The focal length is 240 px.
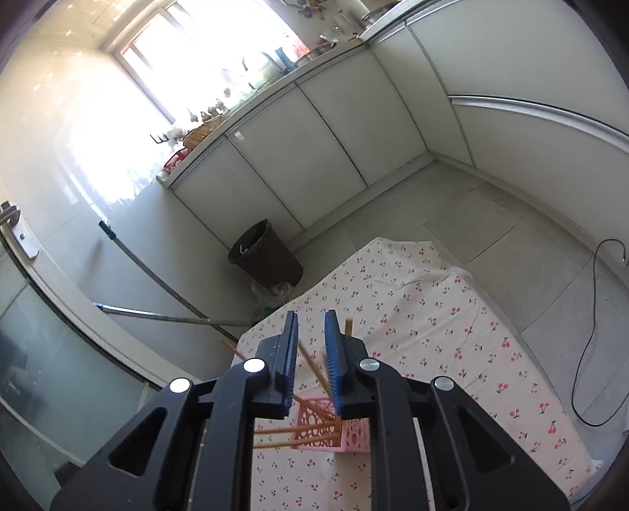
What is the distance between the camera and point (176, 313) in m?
0.745

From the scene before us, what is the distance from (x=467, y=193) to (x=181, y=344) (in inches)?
48.89

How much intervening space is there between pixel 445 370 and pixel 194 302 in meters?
0.871

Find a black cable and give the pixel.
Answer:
[594, 303]

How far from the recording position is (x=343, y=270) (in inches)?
22.79

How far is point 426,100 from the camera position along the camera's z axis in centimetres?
76.6

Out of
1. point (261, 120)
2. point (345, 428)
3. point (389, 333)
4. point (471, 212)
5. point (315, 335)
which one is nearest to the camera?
point (345, 428)

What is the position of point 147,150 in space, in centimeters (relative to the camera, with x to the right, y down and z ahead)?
(-91.0, -61.0, 102.8)

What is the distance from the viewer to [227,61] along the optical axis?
3.895 feet

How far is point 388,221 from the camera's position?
1.065 m

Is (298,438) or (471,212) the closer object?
(298,438)

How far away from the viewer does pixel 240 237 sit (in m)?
1.192

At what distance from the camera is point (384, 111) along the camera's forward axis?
0.976 meters

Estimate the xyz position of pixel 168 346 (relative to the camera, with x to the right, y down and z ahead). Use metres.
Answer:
(-0.446, 0.273, 0.634)

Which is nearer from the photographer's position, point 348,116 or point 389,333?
point 389,333

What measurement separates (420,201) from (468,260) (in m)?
0.444

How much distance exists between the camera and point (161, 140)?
47.21 inches

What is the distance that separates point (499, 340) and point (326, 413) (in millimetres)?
265

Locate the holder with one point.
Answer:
[330,430]
